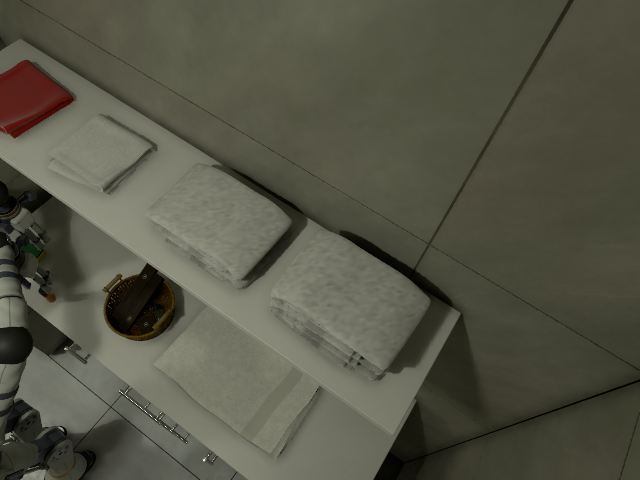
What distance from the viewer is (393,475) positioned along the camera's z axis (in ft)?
6.71

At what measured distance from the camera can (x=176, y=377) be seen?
1338mm

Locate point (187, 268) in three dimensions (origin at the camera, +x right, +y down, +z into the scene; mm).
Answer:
(-248, 53, 888)

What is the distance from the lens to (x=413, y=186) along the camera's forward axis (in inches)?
28.06

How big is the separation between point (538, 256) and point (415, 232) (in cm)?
19.8

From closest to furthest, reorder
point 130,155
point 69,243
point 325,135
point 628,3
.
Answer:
point 628,3
point 325,135
point 130,155
point 69,243

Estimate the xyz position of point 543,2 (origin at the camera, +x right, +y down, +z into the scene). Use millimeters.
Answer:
(201, -214, 428)

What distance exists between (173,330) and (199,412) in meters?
0.26

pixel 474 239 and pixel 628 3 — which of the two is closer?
pixel 628 3

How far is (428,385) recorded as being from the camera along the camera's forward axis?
49.48 inches

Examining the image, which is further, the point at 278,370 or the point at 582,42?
the point at 278,370

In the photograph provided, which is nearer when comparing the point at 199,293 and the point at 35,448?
the point at 199,293

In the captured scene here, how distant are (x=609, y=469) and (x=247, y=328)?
589 mm

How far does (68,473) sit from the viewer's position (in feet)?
5.84

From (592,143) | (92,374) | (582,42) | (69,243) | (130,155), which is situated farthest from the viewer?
(92,374)

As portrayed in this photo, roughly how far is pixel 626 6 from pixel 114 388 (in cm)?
226.3

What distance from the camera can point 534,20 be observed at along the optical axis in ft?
1.45

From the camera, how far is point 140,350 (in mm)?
1389

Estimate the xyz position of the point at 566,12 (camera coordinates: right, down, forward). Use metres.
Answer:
(0.220, -0.203, 0.424)

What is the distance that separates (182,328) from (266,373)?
0.29m

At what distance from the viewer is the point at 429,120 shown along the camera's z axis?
60.3 centimetres

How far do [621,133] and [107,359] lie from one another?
1356 millimetres

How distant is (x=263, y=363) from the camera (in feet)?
4.53
